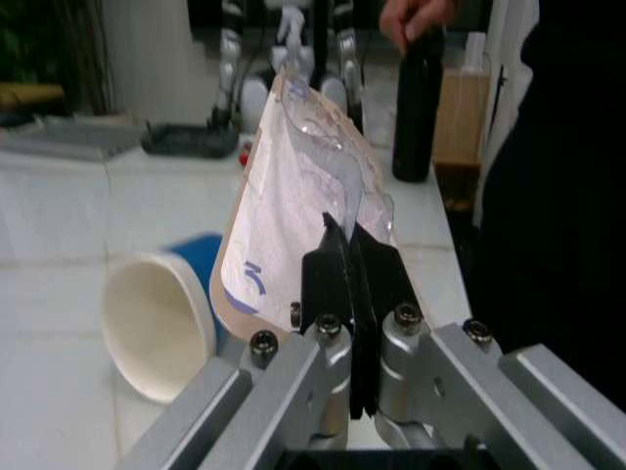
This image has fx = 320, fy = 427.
1. What's the z-distance of the wrapper at <293, 191> from the camera? Roughly is fine.
165 millimeters
